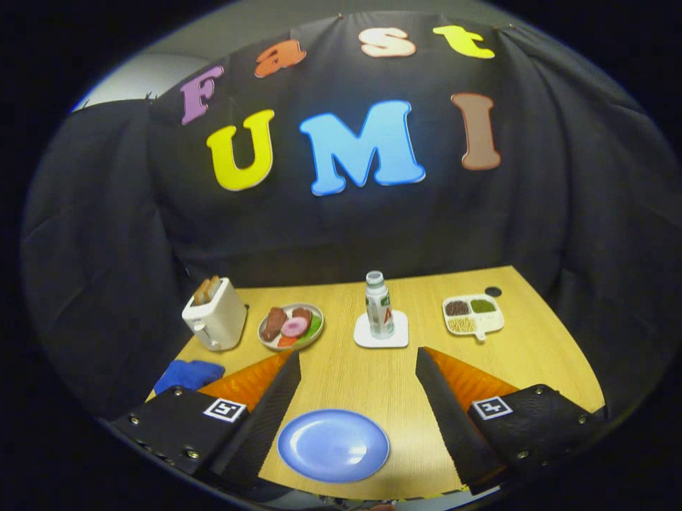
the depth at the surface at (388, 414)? The depth is 32.8 cm.
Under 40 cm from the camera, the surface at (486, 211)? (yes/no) no
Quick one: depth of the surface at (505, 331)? 46.5 cm, roughly.
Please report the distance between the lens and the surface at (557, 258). Maybe 63.0 cm.
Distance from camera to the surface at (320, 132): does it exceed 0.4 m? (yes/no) yes
